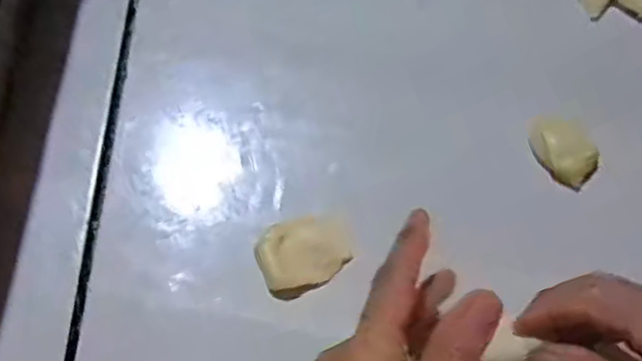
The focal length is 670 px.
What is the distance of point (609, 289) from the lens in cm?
32.5

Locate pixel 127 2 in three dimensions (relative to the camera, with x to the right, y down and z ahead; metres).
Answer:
(-0.135, -0.124, 0.466)

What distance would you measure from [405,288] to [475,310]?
0.111ft

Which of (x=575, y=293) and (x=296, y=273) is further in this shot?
(x=296, y=273)

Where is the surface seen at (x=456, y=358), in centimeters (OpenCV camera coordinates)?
(5.5, 7.3, 27.4)

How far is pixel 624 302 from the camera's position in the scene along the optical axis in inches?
12.48

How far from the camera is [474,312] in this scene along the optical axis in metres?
0.28

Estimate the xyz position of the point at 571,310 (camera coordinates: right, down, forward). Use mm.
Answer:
(123, 64, 327)

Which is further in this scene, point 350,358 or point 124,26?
point 124,26

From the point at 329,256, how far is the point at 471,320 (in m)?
0.14

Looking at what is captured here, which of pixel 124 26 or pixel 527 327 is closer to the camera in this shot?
pixel 527 327

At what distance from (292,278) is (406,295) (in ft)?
0.36

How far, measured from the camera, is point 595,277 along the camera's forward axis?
0.33m

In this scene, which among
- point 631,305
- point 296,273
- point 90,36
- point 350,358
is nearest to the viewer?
point 350,358

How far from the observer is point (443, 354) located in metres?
0.27

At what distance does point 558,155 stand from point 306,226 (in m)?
0.16

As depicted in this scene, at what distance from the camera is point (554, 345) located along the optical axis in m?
0.33

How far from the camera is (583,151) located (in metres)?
0.42

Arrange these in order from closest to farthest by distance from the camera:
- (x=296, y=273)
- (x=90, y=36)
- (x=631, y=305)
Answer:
1. (x=631, y=305)
2. (x=296, y=273)
3. (x=90, y=36)

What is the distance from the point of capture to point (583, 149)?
41.8 centimetres

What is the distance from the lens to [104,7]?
0.46 m

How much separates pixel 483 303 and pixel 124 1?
33.0cm

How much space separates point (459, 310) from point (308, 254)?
0.14m
